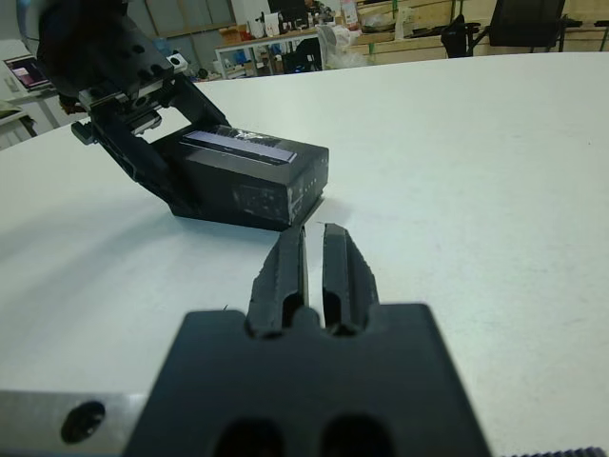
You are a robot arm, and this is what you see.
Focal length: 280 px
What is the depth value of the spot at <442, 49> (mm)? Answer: The depth is 2320mm.
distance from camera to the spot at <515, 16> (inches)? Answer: 73.3in from the camera.
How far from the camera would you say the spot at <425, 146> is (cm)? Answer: 25.1cm.
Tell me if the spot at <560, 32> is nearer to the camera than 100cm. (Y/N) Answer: N
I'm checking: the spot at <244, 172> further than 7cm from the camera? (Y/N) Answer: Y
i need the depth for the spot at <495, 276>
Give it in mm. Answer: That's 128mm.
